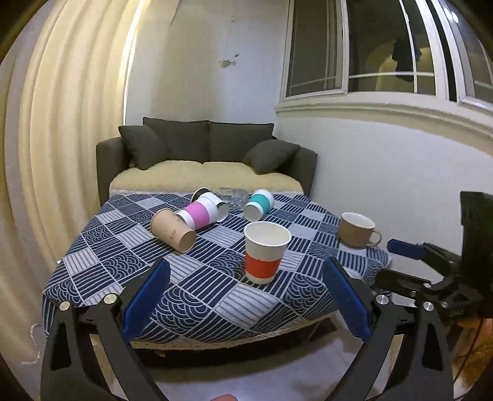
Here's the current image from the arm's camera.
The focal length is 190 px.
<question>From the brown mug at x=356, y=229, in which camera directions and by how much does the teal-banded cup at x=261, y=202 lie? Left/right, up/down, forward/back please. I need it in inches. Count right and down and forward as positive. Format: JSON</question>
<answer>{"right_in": -9.2, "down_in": -2.6, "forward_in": 4.5}</answer>
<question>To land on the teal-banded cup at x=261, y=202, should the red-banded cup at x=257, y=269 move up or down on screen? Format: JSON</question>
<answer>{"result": "up"}</answer>
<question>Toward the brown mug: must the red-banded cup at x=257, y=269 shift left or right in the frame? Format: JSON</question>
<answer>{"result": "right"}</answer>
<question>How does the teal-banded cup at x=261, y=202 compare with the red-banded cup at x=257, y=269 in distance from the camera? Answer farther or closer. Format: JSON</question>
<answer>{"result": "farther"}</answer>
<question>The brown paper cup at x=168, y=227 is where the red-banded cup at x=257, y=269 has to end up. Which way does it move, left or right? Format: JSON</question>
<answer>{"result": "left"}</answer>
